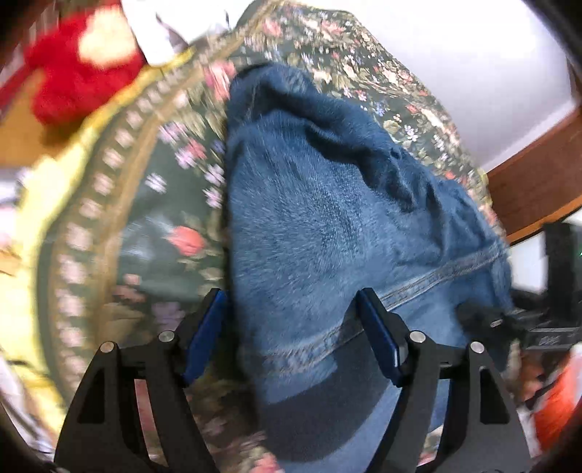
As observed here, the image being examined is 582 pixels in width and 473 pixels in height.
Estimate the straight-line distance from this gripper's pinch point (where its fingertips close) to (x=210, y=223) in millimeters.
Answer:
68

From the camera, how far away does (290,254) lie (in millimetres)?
108

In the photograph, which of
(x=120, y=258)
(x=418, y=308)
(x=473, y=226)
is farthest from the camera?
(x=473, y=226)

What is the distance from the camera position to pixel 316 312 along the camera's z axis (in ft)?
0.335

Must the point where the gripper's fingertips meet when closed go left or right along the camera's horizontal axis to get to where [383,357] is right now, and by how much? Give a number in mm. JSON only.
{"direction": "right", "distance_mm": 36}

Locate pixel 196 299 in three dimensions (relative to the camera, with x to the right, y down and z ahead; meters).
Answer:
(-0.056, 0.038, 0.119)

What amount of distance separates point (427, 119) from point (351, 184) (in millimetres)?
307

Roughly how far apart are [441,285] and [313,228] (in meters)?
0.115

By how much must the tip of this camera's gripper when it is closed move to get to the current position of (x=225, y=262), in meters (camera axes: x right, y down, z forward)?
(-0.043, -0.017, 0.009)

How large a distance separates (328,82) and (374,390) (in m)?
0.348

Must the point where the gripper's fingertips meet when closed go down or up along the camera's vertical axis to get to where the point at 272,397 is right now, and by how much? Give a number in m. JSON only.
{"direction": "down", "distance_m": 0.047}

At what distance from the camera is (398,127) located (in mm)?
281

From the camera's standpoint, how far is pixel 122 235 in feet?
0.325

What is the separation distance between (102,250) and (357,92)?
34.9cm

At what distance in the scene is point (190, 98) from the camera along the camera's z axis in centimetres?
15.0

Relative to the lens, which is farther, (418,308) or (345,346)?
(418,308)

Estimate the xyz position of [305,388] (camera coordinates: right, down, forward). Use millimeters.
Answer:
(7, 77, 92)

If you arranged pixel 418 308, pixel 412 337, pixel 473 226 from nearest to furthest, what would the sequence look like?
1. pixel 412 337
2. pixel 418 308
3. pixel 473 226

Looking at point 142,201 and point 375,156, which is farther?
point 375,156

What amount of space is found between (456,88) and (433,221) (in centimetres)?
173.0

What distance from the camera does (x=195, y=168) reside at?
0.139 m

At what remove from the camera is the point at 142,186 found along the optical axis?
0.111m

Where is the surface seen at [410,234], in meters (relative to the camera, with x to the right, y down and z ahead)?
(0.082, 0.000, 0.140)

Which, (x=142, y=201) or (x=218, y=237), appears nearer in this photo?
(x=142, y=201)

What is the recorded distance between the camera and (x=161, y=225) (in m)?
0.115

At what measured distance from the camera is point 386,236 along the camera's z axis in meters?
0.130

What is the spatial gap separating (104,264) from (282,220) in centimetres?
10.3
